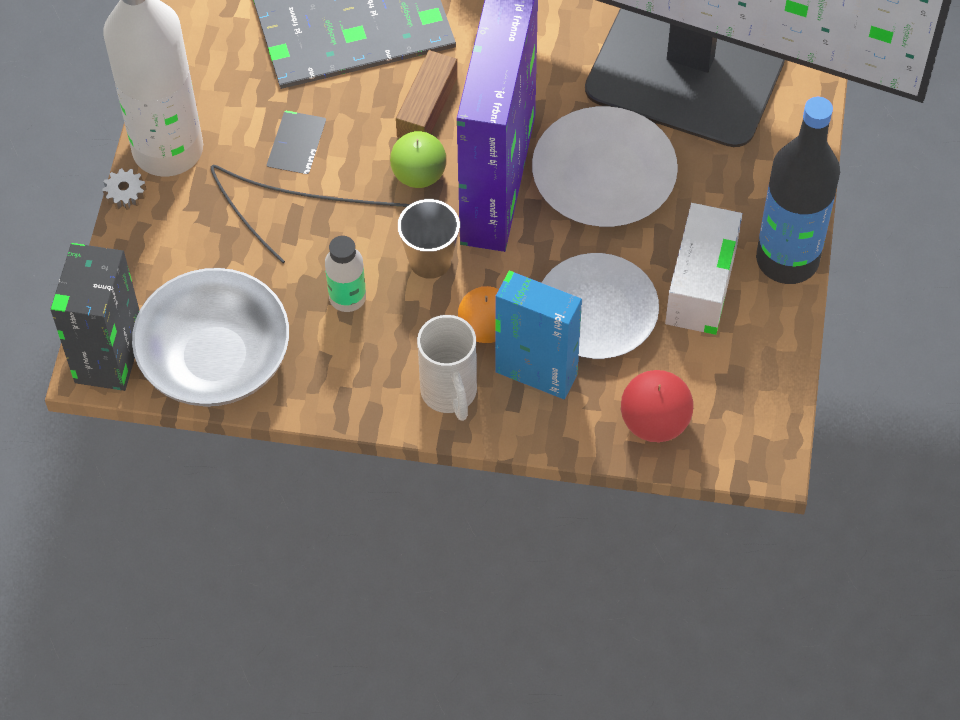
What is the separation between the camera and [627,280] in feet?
8.849

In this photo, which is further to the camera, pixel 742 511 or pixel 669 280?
pixel 742 511

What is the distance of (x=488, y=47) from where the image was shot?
100.74 inches

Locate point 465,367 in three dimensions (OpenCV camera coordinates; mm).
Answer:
(-16, 8, 2546)

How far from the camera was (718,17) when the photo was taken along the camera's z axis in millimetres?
2733

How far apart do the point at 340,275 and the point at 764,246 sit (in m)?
0.497

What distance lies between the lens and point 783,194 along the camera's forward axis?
8.398 feet

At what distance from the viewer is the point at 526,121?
2729 millimetres

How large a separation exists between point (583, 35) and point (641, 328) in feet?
1.451

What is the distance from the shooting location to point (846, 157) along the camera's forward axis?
12.628ft

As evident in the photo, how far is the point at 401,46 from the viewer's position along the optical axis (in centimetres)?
287.2

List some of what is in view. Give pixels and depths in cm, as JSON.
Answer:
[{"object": "mug", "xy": [447, 364], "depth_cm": 252.8}]

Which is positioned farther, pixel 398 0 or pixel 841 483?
pixel 841 483

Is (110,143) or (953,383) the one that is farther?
(110,143)

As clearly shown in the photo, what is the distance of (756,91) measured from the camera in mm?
2833

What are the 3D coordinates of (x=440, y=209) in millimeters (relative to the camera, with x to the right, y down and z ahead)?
(-46, -177, 2681)

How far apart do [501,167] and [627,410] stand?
0.308m

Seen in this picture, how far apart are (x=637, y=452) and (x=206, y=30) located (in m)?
0.801
